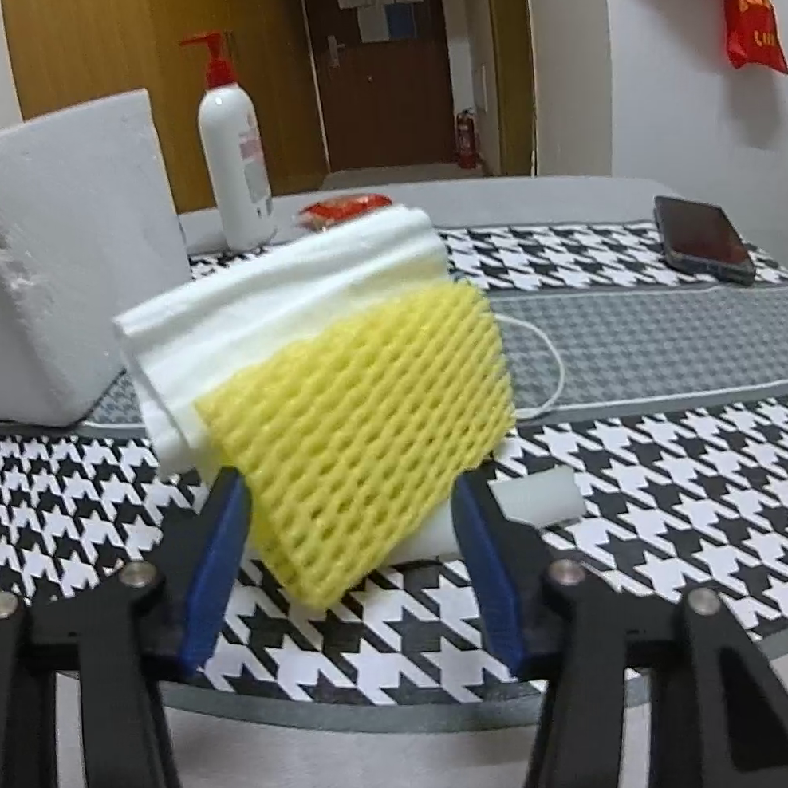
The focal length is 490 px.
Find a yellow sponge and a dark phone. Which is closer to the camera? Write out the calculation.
Yellow sponge: at (356, 427), depth ≈ 13.5 cm
Dark phone: at (701, 240), depth ≈ 31.1 cm
Depths: 13.5 < 31.1
Answer: yellow sponge
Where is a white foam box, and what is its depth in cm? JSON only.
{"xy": [1, 262], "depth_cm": 18.5}
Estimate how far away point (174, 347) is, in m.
0.134
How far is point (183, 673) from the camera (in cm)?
6.4
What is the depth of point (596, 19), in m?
0.986
